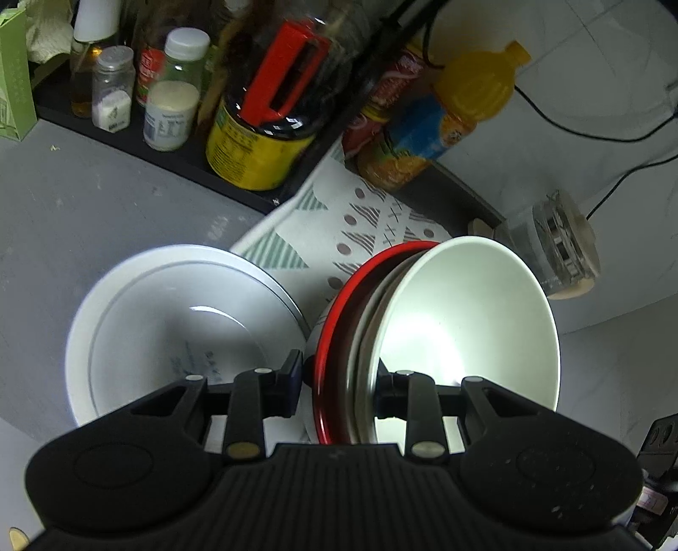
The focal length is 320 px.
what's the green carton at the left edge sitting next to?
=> the rack of jars and bottles
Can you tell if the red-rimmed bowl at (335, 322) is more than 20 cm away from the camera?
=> no
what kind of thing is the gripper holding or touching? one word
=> bowls
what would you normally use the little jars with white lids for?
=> they're normally used to store seasonings or other small kitchen ingredients.
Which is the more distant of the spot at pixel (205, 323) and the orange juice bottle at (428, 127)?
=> the orange juice bottle at (428, 127)
